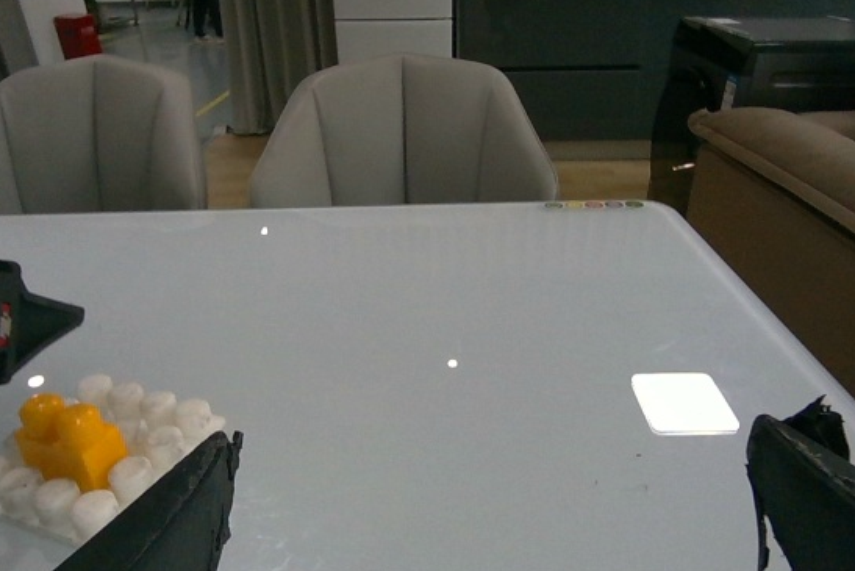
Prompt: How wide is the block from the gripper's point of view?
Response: Approximately 0.067 m

